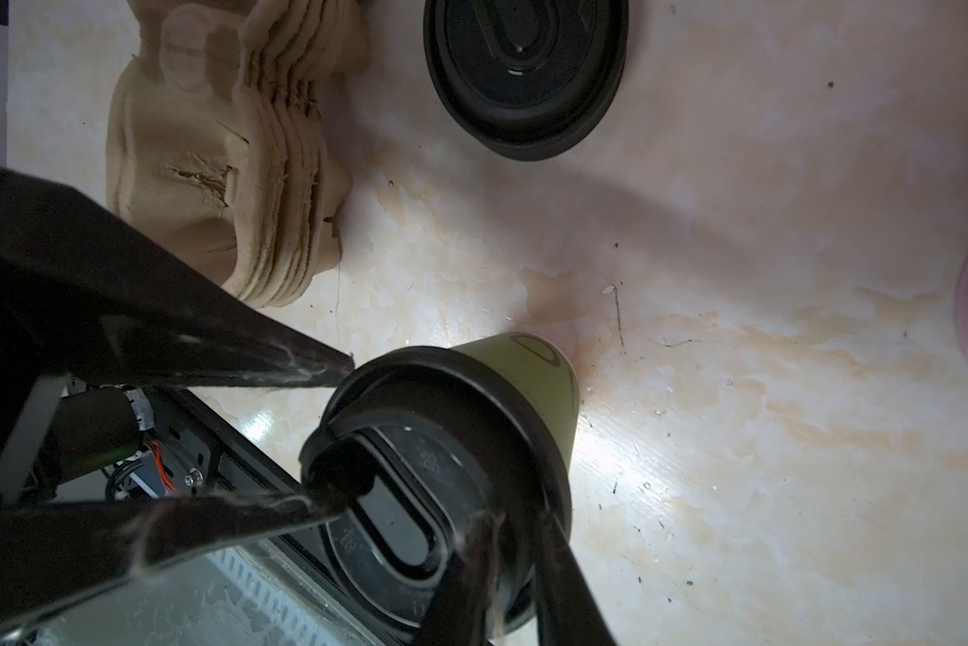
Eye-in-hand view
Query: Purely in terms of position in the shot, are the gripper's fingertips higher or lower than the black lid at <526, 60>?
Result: lower
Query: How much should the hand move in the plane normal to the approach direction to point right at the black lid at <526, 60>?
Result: right by 1.0 cm, then up by 10.6 cm
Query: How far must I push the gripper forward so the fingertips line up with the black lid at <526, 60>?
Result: 11.9 cm
